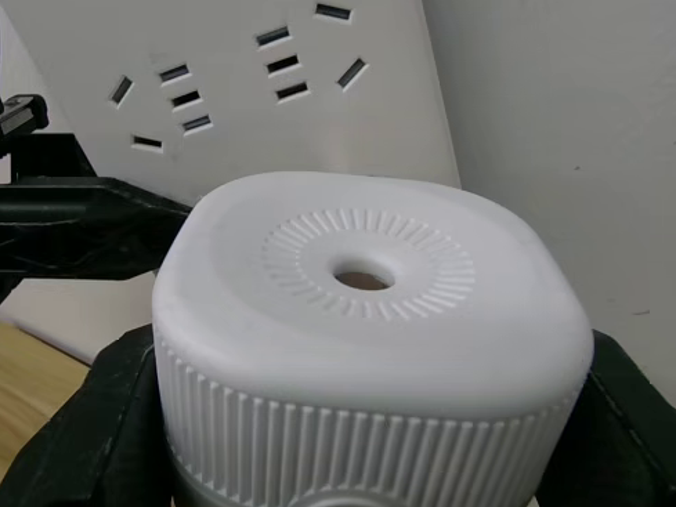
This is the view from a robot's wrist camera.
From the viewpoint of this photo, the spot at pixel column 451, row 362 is 0.061 metres away.
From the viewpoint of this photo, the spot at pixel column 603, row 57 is 0.151 metres away.
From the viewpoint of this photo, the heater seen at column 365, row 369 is 0.059 metres away.
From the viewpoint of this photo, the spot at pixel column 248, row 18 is 0.115 metres away.
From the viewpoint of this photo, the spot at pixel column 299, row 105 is 0.127 metres away.
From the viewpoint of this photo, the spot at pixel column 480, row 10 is 0.152 metres away.
